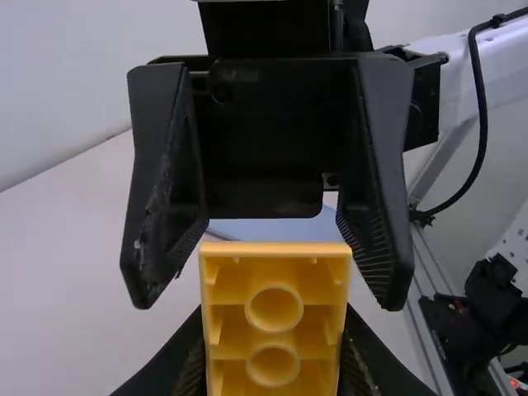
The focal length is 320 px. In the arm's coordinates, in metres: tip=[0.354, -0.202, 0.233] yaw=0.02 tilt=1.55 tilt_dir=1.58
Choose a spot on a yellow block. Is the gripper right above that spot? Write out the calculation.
Yellow block: at (275, 318)
Going straight down, the gripper lands at: (272, 318)
Gap right in the picture ~ -0.003 m
Gap up in the picture ~ -0.013 m
Picture right, in the arm's axes = (cos(yaw), sin(yaw)) = (cos(0.02), sin(0.02)) = (1.000, 0.020)
Picture up, in the arm's axes = (-sin(yaw), cos(yaw)) = (-0.020, 1.000)
Move = gap right * picture right + gap up * picture up = -0.003 * (1.000, 0.020) + (-0.013) * (-0.020, 1.000) = (-0.003, -0.013) m
Target = tip + move = (0.354, -0.202) + (-0.003, -0.013) = (0.351, -0.215) m
Length of the move = sqrt((-0.003)**2 + (-0.013)**2) = 0.013 m
Lined up (within 0.02 m)? 0.013 < 0.02, so yes
